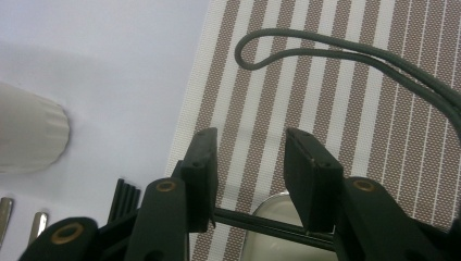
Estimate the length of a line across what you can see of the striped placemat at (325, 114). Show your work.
Real size ≈ 19.8 cm
Opposite edges: (182, 114), (439, 114)
Size in pixels = 439 - 182 = 257 px
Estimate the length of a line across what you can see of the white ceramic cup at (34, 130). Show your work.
Real size ≈ 5.8 cm
Opposite edges: (34, 95), (34, 171)
Size in pixels = 171 - 95 = 76 px
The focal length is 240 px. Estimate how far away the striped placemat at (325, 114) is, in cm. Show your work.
Distance from the camera = focal length × real size / size in pixels = 240 × 19.8 / 257 = 18.5 cm
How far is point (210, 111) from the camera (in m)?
0.189
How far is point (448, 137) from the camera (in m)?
0.176
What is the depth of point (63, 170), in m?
0.191
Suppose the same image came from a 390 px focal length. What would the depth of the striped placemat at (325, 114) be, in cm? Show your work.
Distance from the camera = focal length × real size / size in pixels = 390 × 19.8 / 257 = 30.0 cm
